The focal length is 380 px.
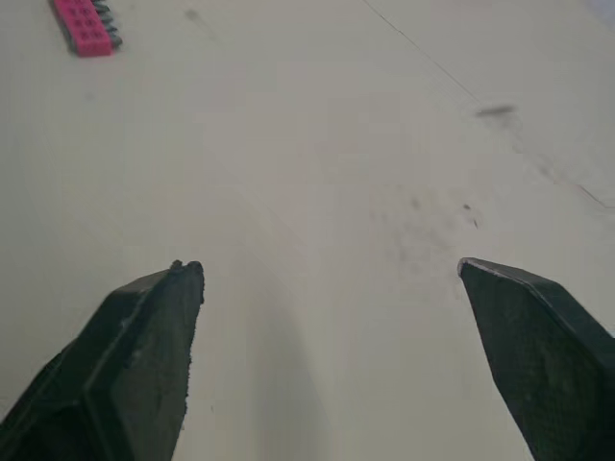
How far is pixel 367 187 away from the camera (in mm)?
213

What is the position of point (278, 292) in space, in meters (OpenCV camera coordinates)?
(-0.014, 0.027, 0.161)

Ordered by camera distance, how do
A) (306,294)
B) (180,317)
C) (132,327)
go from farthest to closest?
(306,294)
(180,317)
(132,327)

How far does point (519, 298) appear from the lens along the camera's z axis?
74mm

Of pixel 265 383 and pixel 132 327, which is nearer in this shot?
pixel 132 327

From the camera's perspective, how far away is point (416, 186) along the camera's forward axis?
22.8 cm

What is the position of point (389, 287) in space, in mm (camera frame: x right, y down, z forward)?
(39, 29, 185)

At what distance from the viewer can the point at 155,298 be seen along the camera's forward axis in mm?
70

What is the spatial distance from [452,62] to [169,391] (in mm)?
328

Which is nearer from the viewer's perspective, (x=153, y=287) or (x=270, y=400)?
(x=153, y=287)

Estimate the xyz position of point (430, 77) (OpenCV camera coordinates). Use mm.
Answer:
(92, -116, 291)

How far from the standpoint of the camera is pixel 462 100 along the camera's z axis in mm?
293

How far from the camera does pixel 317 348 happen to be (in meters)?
0.155

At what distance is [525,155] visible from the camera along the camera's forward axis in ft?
0.949

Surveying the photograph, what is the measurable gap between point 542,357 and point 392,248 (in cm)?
13.3

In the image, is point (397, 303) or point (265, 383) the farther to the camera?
point (397, 303)

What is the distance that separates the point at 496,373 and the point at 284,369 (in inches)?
3.30

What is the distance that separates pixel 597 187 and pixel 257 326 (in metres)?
0.307

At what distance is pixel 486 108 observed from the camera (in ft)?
0.985

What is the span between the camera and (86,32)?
0.183 meters

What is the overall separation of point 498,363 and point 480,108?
266 millimetres

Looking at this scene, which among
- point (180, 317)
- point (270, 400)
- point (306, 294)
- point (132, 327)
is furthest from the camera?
point (306, 294)

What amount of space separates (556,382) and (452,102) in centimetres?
26.2
